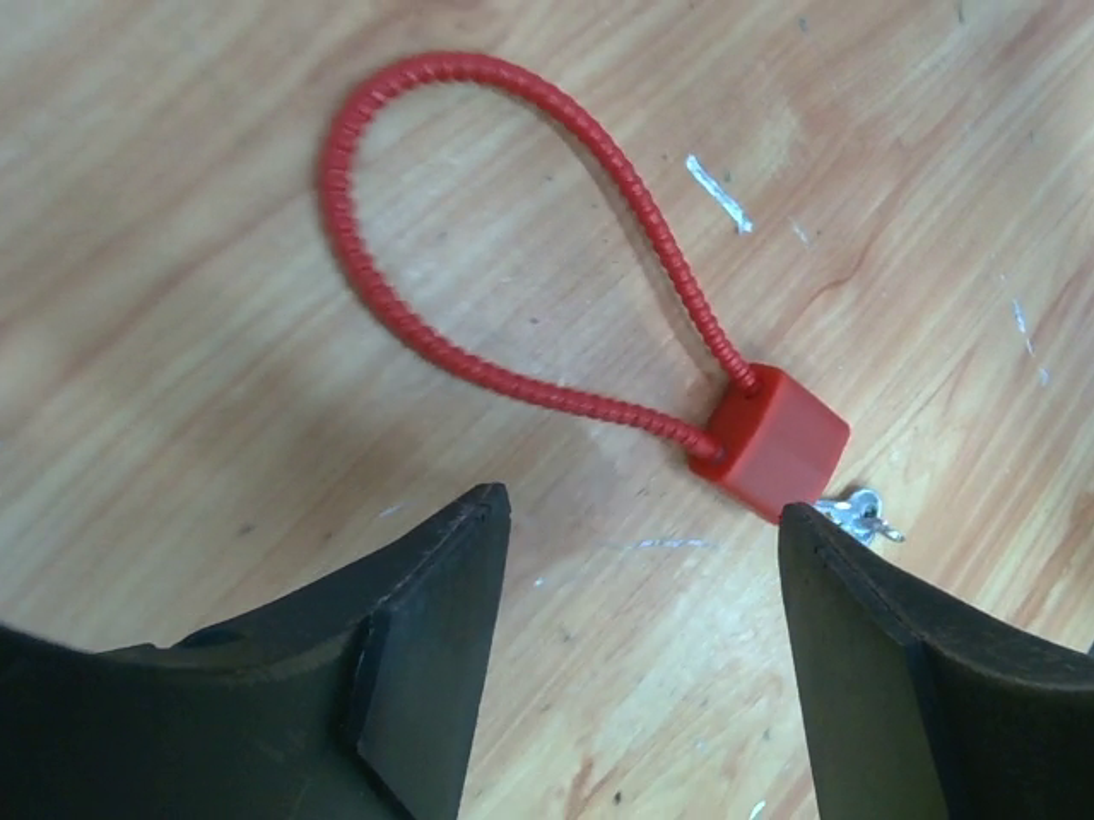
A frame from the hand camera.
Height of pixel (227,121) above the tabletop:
0 mm
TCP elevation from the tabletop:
30 mm
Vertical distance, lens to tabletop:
150 mm
